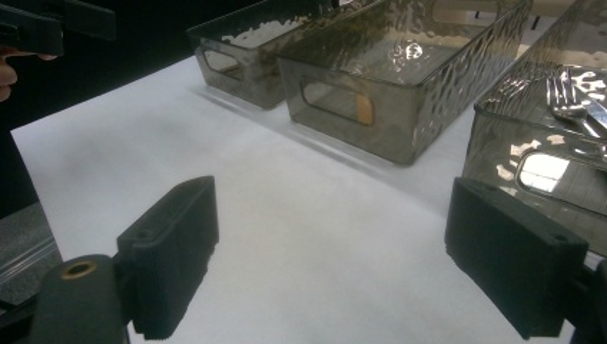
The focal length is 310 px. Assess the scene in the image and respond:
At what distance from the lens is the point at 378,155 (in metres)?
0.281

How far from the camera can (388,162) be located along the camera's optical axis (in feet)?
0.913

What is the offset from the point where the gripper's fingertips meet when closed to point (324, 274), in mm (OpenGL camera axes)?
(5, -61, -94)

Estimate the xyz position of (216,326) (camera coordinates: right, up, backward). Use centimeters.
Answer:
(-5.3, -9.5, -19.1)

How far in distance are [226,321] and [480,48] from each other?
0.302 metres

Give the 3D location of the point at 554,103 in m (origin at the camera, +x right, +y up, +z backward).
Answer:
(0.245, 0.066, -0.301)

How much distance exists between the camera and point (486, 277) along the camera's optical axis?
3.09 inches

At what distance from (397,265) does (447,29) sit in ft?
1.206

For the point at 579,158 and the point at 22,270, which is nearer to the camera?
the point at 579,158

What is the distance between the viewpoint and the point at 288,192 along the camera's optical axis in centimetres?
27.0

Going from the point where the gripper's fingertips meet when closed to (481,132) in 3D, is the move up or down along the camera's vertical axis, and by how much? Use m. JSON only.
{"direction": "up", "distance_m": 0.031}

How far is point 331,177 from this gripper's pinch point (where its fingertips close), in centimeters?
16.4

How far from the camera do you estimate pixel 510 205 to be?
0.073 m

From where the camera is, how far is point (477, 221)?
3.16 inches

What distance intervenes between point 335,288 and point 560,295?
14.8 centimetres

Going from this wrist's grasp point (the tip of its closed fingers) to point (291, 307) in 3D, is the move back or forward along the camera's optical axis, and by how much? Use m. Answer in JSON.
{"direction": "forward", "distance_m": 0.080}

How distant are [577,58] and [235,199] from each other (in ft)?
1.310

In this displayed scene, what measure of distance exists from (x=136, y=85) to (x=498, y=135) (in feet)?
1.701

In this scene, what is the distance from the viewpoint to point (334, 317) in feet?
0.606

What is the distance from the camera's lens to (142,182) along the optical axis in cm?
31.1

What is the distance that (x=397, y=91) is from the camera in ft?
0.739

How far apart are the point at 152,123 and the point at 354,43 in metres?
0.276

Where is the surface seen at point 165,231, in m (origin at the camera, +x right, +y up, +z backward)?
(-0.029, -0.013, -0.066)

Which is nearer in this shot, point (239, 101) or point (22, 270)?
point (239, 101)

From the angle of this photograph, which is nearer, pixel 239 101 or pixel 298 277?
pixel 298 277

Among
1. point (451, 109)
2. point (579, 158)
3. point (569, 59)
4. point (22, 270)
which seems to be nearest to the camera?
point (579, 158)

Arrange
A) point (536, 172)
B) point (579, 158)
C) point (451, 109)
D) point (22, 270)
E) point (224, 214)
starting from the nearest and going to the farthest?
point (579, 158) < point (536, 172) < point (224, 214) < point (451, 109) < point (22, 270)
